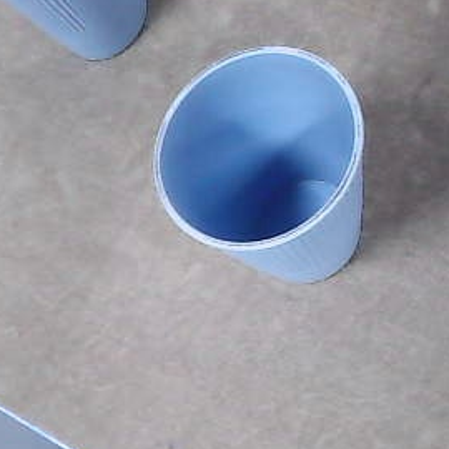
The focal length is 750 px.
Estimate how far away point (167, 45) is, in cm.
44.3
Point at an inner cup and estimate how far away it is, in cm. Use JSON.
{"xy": [258, 147], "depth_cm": 34.2}
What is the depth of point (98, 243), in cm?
43.6
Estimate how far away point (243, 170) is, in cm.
34.9
